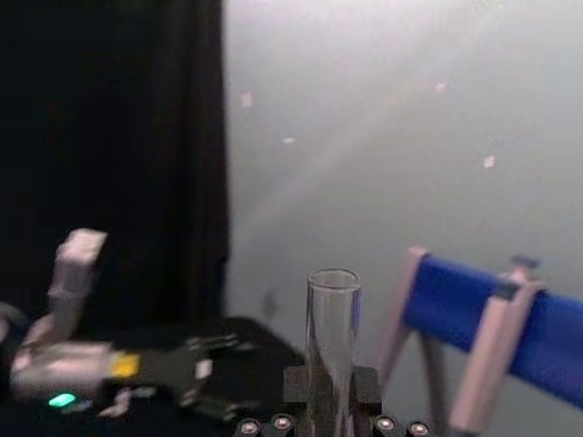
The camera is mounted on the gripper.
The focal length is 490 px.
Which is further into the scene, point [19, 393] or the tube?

Between point [19, 393] and the tube, the object deeper in the scene is point [19, 393].

